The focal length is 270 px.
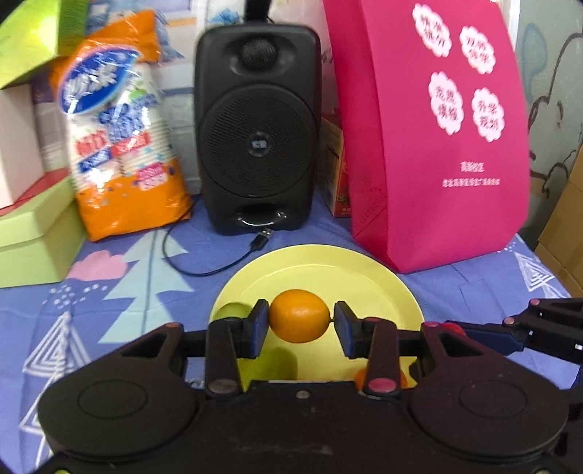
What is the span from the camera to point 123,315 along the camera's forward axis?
21.2 cm

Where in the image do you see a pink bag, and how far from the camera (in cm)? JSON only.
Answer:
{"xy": [433, 127], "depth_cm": 24.0}

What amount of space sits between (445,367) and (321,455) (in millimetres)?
42

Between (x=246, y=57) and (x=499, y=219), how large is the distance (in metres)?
0.373

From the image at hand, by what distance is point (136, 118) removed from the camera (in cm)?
24.0

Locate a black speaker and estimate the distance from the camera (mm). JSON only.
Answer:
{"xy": [257, 127], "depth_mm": 240}

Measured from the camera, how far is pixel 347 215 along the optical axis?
1.144ft

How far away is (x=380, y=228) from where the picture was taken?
0.816 feet

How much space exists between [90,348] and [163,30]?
370mm

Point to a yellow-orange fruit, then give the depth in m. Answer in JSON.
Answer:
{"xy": [300, 316], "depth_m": 0.136}

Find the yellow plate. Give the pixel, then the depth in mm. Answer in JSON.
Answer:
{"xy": [313, 270], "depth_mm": 276}

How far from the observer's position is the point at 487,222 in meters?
0.303

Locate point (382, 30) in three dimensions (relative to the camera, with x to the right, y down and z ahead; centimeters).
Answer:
(7.8, -20.2, 19.4)

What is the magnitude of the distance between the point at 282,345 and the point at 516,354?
254 millimetres

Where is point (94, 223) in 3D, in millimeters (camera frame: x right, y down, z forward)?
(-249, -21, 257)

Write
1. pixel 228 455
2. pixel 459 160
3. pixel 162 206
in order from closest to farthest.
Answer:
1. pixel 228 455
2. pixel 459 160
3. pixel 162 206

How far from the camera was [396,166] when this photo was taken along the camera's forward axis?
0.226 m

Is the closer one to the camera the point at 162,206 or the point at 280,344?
the point at 280,344

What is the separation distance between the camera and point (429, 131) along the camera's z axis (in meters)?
0.239

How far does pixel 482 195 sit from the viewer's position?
29.0cm

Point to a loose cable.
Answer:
(259, 242)

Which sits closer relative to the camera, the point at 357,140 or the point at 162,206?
the point at 357,140
